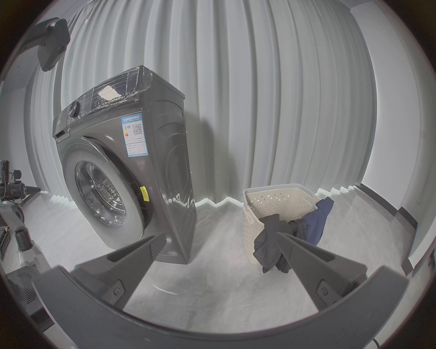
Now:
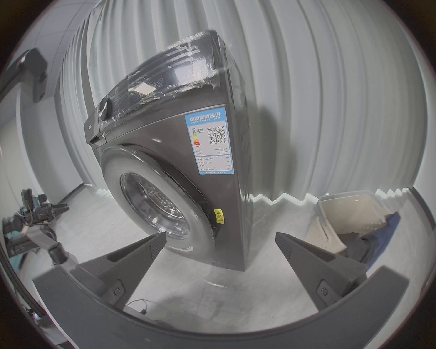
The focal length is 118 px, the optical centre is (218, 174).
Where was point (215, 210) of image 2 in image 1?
[141, 188]
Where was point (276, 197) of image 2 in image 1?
[220, 199]
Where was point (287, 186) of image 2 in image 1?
[229, 190]
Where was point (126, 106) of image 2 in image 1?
[88, 109]
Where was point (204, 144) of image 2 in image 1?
[130, 135]
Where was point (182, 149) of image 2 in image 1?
[118, 139]
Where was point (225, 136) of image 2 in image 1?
[141, 130]
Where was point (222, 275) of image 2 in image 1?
[167, 270]
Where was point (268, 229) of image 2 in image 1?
[211, 227]
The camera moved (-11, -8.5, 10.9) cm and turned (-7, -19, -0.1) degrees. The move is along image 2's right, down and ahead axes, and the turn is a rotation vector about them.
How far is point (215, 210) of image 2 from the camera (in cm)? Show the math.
Same point in image 1: (141, 188)
Lens distortion: too large to triangulate
Depth by eye ≈ 27.1 cm
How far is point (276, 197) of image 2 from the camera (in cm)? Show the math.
Same point in image 1: (220, 199)
Lens distortion: too large to triangulate
Depth by eye ≈ 86.2 cm
